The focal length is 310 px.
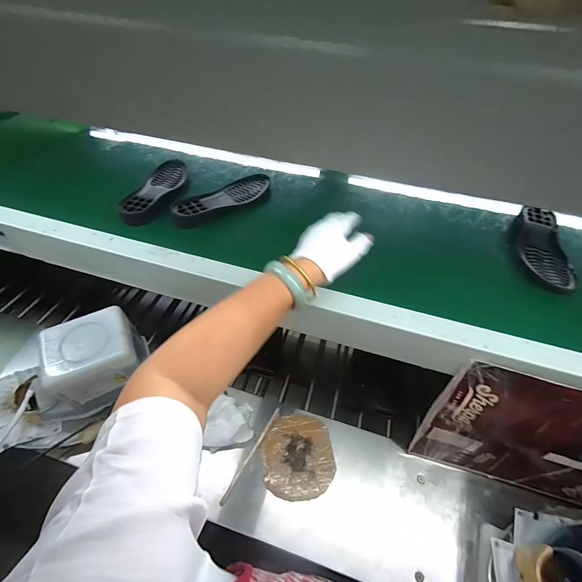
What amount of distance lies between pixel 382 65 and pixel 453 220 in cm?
46.7

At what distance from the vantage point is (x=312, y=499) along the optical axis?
0.577m

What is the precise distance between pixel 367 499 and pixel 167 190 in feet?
2.395

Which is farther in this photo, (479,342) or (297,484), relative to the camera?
(297,484)

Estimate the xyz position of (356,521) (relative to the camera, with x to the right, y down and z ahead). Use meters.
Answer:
(0.120, 0.423, 0.561)

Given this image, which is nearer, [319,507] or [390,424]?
[319,507]

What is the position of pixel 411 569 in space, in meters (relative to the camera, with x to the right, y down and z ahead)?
(0.205, 0.474, 0.522)

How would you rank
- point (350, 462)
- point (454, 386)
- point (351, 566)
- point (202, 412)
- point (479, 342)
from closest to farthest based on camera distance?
point (202, 412) → point (479, 342) → point (454, 386) → point (351, 566) → point (350, 462)

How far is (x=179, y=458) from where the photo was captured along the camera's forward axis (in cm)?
23.4

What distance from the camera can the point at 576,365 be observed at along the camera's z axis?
413 millimetres

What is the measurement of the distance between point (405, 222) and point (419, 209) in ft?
0.153

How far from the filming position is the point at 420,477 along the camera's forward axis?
615 mm

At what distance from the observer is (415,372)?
2.369 ft

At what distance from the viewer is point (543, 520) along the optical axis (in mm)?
548

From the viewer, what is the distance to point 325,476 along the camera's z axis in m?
0.595

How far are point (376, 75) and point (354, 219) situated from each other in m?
0.581

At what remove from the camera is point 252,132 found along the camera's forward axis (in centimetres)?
125.7

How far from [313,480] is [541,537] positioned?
0.398m

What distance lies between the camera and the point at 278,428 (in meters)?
0.654

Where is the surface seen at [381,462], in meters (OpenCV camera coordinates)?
(0.186, 0.353, 0.629)

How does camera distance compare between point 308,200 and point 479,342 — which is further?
point 308,200

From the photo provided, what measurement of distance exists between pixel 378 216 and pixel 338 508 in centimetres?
57.1

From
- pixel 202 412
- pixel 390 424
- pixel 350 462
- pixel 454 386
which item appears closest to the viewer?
pixel 202 412
